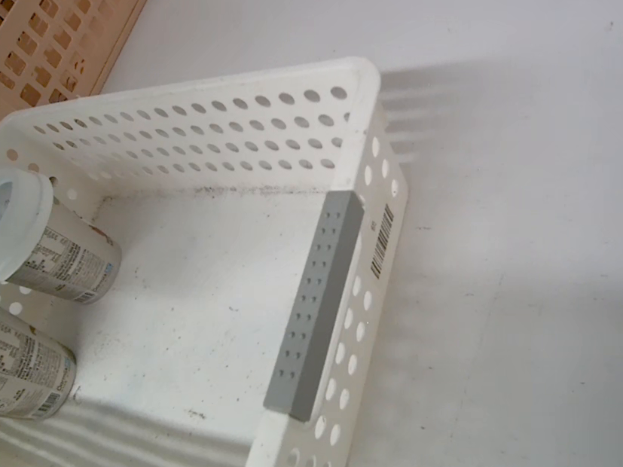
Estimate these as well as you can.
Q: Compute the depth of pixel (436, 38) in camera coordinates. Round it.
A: Around 13 inches
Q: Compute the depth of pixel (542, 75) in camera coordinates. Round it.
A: Around 11 inches
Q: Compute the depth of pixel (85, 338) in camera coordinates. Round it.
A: Around 14 inches
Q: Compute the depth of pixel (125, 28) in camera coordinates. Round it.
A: Around 21 inches
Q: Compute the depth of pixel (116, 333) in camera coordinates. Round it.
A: Around 13 inches
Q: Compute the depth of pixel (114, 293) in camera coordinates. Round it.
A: Around 14 inches
